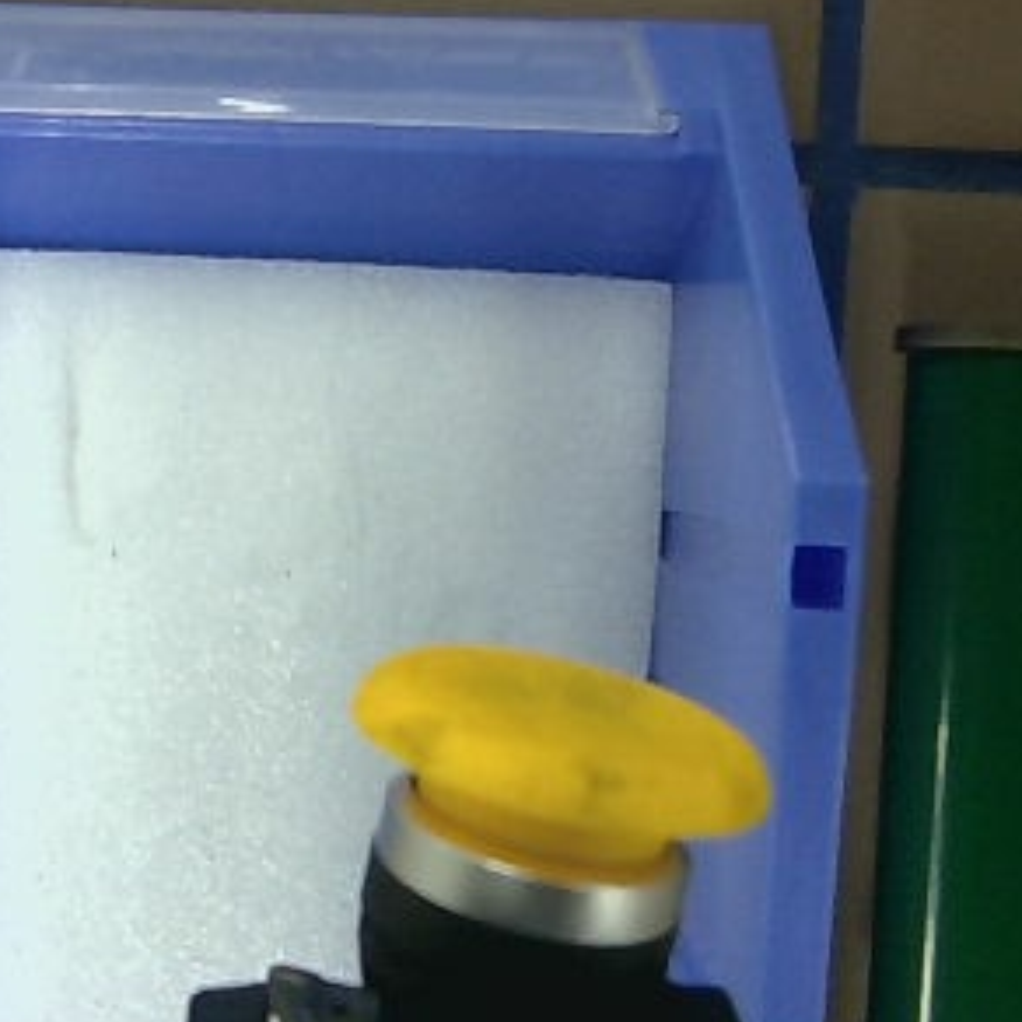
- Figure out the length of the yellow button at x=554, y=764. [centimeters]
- Approximately 3.7 cm
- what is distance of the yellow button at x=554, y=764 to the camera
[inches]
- Approximately 5.6 in
